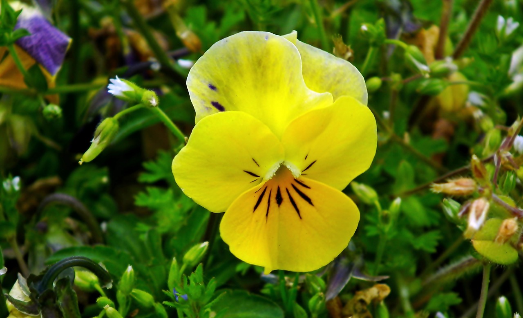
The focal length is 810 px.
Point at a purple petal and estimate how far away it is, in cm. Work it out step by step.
Position in the image: (43, 41)
Edge pixels: (22, 12), (61, 65)
Apparent span = √((61 - 22)² + (65 - 12)²) = 66 px
True span ≈ 1.7 cm
Depth = focal length × true span / apparent span = 810 × 1.7 / 66 = 20.9 cm
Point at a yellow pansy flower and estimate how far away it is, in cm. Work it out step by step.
Position in the image: (276, 148)
Edge pixels: (260, 33), (295, 269)
Apparent span = √((295 - 260)² + (269 - 33)²) = 239 px
True span ≈ 4.6 cm
Depth = focal length × true span / apparent span = 810 × 4.6 / 239 = 15.6 cm
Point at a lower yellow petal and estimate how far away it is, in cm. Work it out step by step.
Position in the image: (289, 223)
Edge pixels: (220, 230), (358, 218)
Apparent span = √((358 - 220)² + (230 - 218)²) = 139 px
True span ≈ 2.8 cm
Depth = focal length × true span / apparent span = 810 × 2.8 / 139 = 16.3 cm
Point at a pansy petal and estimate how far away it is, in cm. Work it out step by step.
Position in the image: (253, 80)
Edge pixels: (190, 71), (331, 96)
Apparent span = √((331 - 190)² + (96 - 71)²) = 143 px
True span ≈ 2.7 cm
Depth = focal length × true span / apparent span = 810 × 2.7 / 143 = 15.3 cm
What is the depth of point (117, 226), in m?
0.206
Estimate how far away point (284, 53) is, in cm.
15.1
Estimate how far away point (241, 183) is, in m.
0.157
